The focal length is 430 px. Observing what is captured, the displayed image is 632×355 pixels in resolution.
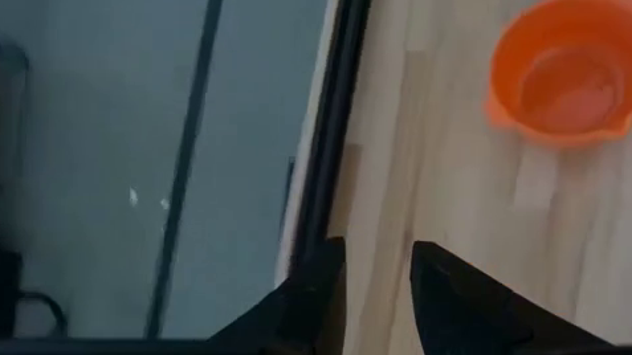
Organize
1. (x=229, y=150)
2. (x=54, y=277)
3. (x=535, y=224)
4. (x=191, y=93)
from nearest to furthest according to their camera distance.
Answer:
(x=535, y=224) → (x=229, y=150) → (x=191, y=93) → (x=54, y=277)

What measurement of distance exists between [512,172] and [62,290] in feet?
6.905

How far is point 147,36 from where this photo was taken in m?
1.839

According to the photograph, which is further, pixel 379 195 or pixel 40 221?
pixel 40 221

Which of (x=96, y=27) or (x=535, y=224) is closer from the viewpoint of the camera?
(x=535, y=224)

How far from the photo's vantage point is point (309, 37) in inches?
56.47

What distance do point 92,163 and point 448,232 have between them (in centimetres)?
194.6

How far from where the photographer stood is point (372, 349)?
31.4cm

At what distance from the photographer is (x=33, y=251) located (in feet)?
6.760

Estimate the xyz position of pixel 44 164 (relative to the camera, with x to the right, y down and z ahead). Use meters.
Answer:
(-1.272, -0.058, 2.098)

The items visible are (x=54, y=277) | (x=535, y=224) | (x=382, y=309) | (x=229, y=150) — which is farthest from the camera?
(x=54, y=277)

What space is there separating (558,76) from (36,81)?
8.251 ft

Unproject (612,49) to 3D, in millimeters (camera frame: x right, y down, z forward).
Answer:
(179, -77, 246)

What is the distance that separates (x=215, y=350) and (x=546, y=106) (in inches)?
11.55

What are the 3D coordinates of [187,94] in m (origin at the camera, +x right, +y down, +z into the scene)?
(-0.487, -0.316, 1.683)

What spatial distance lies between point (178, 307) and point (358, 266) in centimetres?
141.6

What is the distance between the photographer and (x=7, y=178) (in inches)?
88.16

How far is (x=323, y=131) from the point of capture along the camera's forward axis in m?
0.345

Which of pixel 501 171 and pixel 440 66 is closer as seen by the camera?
pixel 501 171

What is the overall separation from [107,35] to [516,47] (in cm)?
209.2

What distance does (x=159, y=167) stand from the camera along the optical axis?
1.710m

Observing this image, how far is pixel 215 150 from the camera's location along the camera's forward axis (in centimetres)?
157.6

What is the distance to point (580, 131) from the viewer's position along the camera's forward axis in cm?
26.1
